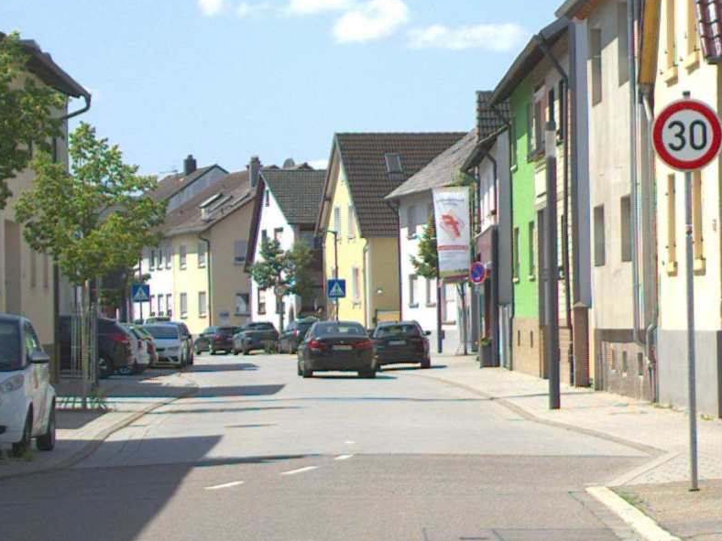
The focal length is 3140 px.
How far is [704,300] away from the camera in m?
46.6

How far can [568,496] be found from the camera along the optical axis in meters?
26.2

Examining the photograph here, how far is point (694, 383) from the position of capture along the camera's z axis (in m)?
48.0

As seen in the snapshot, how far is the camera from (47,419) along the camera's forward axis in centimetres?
3383

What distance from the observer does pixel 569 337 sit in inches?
2906

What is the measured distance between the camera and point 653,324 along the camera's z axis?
5204 centimetres

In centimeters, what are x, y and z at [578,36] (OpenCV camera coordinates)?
(442, -475, 6390)

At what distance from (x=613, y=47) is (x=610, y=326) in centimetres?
564

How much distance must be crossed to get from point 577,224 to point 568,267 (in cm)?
103

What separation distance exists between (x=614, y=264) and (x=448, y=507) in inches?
1541

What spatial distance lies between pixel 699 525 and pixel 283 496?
504 cm

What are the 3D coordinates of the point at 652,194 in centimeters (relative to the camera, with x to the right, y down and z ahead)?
(491, -127, 5270)

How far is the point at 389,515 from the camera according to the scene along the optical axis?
23.7m

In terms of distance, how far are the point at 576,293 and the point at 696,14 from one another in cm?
2639

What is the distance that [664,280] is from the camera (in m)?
49.7

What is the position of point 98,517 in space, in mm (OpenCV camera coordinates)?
(-1990, 1866, 23888)

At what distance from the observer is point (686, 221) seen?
4890 cm
